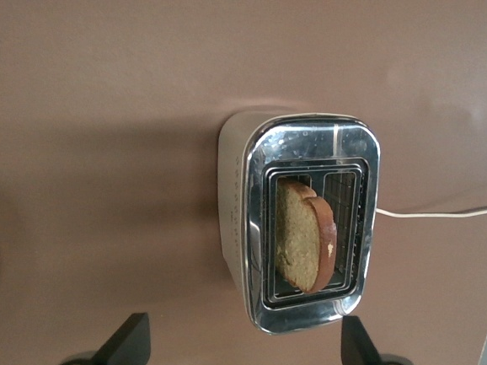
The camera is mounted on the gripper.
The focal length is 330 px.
Query: For alignment with the bread slice near (304, 244), would you move the gripper left or right?
Result: right
Query: Along the approach axis only, how far from the fingertips to the bread slice near (304, 244)? [mm]
Result: approximately 157 millimeters
Query: In the tool frame, what's the up-or-down component of the offset to the bread slice near (304, 244) from the tool axis? [mm]
Result: up by 1 millimeter
